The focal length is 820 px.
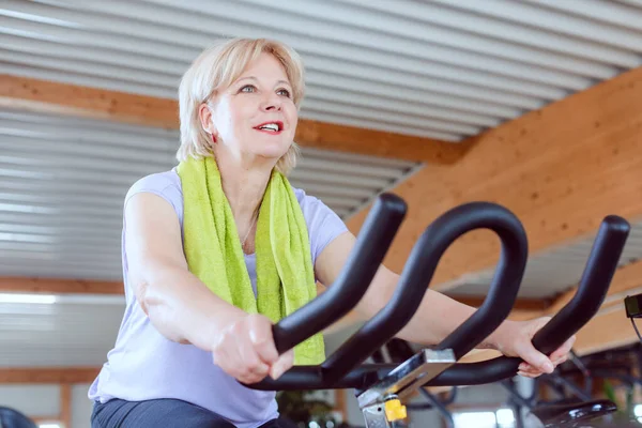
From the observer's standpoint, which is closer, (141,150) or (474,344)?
(474,344)

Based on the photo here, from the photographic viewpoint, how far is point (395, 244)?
324 inches

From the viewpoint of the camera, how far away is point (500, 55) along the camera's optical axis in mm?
5645

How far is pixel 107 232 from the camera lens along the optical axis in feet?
28.6

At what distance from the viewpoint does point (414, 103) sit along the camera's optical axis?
6.53m

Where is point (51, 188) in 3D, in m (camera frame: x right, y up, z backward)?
(-2.47, 0.23, -7.51)

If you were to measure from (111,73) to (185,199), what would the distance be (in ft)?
14.7

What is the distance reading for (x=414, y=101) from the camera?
6.48 m

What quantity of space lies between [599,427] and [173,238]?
0.73 metres

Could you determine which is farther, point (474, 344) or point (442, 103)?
point (442, 103)

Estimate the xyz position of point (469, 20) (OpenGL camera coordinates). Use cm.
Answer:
(94, 123, -519)

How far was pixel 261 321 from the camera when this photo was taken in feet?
2.80

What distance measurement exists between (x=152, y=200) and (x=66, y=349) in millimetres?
13486

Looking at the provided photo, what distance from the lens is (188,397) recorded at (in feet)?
4.24

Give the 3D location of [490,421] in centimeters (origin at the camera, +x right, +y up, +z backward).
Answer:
(353, -431, -1703)

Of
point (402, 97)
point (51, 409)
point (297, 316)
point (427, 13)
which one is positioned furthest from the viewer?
point (51, 409)

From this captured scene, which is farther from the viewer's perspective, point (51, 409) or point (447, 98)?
point (51, 409)

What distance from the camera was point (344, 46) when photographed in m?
5.44

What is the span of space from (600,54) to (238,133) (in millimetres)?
4791

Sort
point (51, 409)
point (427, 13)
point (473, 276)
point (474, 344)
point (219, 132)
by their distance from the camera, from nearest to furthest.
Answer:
1. point (474, 344)
2. point (219, 132)
3. point (427, 13)
4. point (473, 276)
5. point (51, 409)

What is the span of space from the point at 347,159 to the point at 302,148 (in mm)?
764

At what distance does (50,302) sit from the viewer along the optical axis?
10.5 metres

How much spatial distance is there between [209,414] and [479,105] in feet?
18.8
